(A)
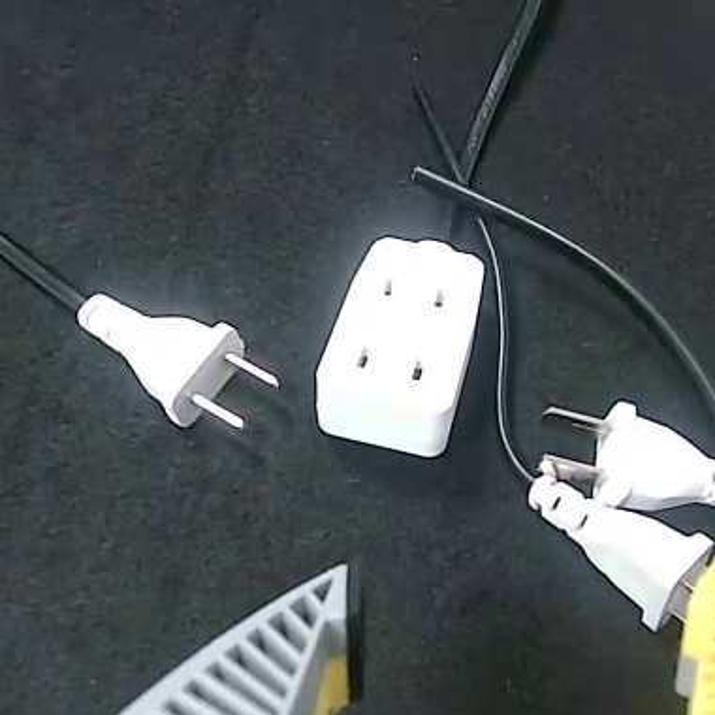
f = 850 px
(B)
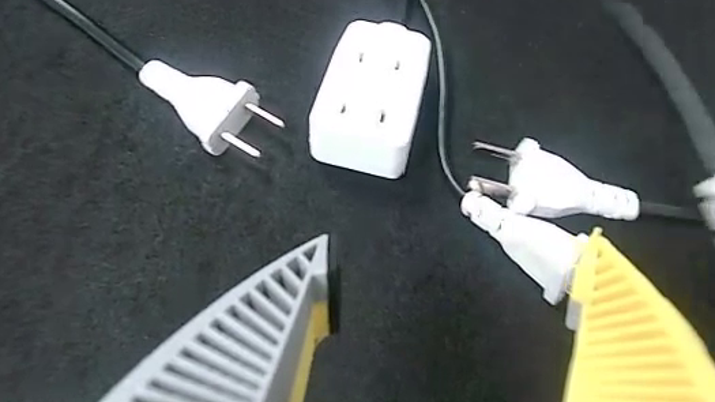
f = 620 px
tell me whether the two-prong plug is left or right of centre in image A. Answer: Left.
